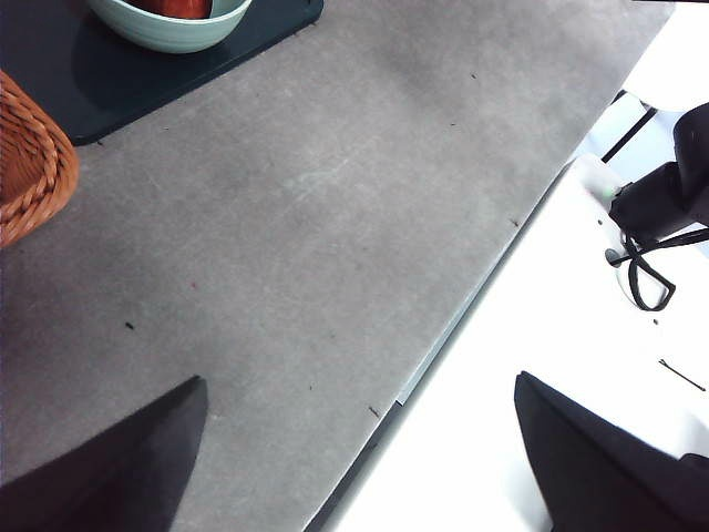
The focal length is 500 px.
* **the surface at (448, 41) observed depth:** 19.9 in
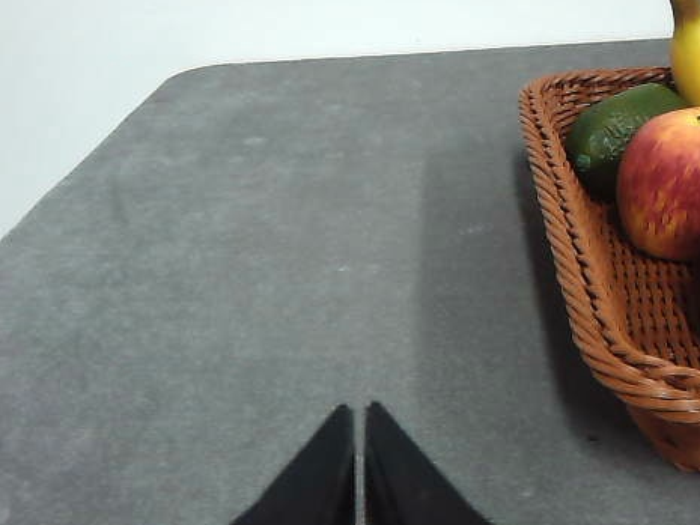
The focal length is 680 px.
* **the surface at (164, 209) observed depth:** 18.1 in
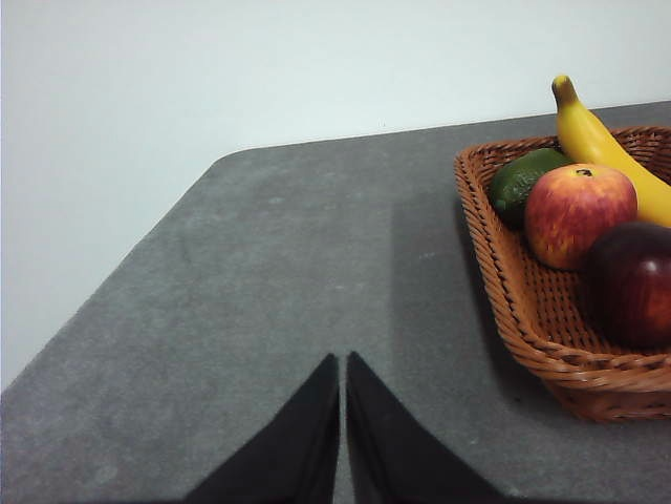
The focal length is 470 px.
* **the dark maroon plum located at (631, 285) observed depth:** 9.8 in
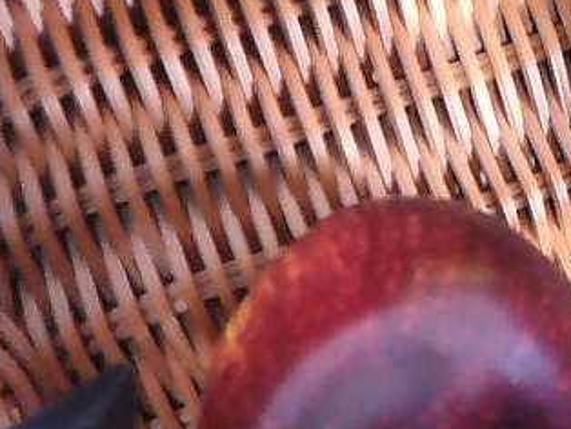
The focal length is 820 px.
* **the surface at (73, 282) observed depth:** 6.0 in
